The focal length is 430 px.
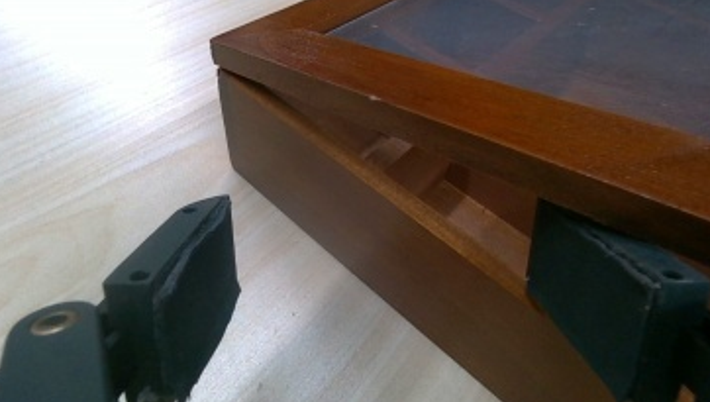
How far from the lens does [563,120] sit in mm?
88

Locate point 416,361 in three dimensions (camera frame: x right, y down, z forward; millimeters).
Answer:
(21, 54, 145)

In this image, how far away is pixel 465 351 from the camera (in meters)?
0.138

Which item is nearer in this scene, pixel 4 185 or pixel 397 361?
pixel 397 361

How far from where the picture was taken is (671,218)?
0.069 m

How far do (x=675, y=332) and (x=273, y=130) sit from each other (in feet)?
0.374

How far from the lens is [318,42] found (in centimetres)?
12.9

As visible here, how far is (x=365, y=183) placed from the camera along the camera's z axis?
0.373 feet

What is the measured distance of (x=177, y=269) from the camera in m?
0.068

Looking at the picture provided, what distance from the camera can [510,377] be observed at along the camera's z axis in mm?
129

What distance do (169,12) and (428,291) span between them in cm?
22.8

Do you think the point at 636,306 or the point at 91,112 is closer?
the point at 636,306

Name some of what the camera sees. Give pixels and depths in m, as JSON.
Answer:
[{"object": "slightly raised lid", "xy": [475, 106], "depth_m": 0.093}]

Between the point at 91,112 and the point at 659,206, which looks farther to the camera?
the point at 91,112

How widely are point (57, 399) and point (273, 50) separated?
104mm

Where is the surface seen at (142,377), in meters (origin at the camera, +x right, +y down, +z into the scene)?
(-0.032, 0.027, 0.064)

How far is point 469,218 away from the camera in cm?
18.0

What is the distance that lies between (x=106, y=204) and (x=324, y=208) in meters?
0.091
